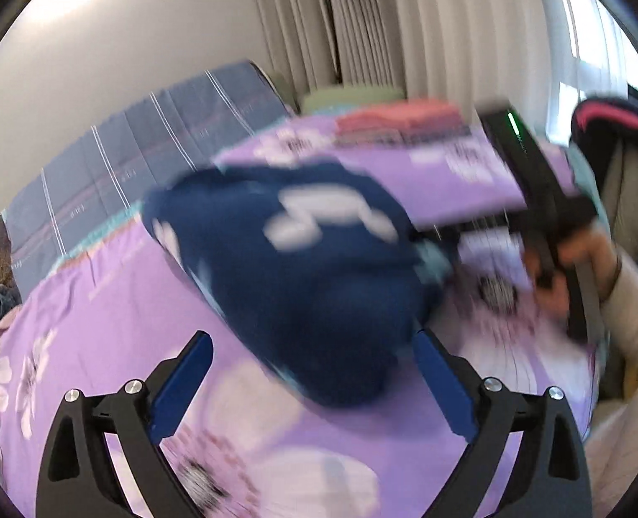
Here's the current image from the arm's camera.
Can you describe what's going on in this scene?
Two black gripper jaws with blue pads reach in over a bed with a floral cover, where a bundle of fabric looks blurred by motion. On the right, a hand holds another black device with a small green light. Folded fabric lies further back on the bed, with curtains behind it.
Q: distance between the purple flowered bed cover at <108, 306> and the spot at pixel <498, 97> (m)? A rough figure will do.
1.34 meters.
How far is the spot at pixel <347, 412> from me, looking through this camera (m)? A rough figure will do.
0.15 meters.
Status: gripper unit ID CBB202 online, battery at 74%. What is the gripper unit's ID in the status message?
The gripper unit's ID is CBB202.
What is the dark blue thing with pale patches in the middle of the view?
It is a soft, bundled piece of fabric, blurred as if it is moving.
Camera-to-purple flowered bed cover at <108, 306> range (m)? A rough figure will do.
0.27 meters.
